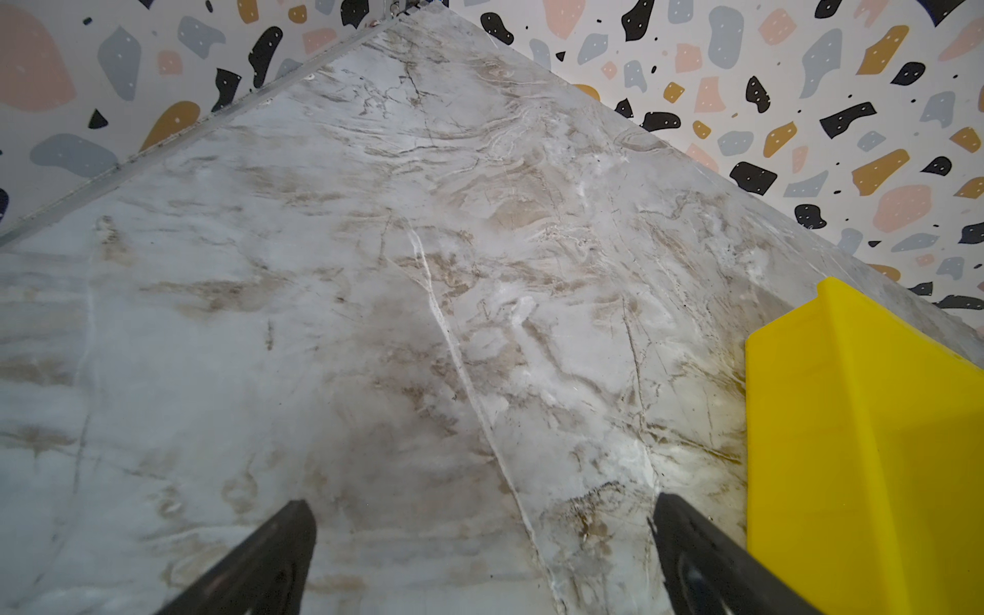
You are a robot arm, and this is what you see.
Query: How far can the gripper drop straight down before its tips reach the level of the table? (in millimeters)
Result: 94 mm
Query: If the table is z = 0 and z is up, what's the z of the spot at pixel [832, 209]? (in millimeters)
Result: 17 mm
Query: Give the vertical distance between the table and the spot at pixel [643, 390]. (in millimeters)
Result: 0 mm
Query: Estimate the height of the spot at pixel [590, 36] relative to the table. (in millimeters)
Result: 41 mm
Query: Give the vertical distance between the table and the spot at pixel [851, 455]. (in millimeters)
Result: 70 mm
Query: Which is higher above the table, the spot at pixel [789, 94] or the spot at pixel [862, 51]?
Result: The spot at pixel [862, 51]
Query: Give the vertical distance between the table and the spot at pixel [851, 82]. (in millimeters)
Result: 121 mm
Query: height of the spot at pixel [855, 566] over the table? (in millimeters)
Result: 65 mm
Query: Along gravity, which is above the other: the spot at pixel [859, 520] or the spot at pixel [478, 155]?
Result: The spot at pixel [859, 520]
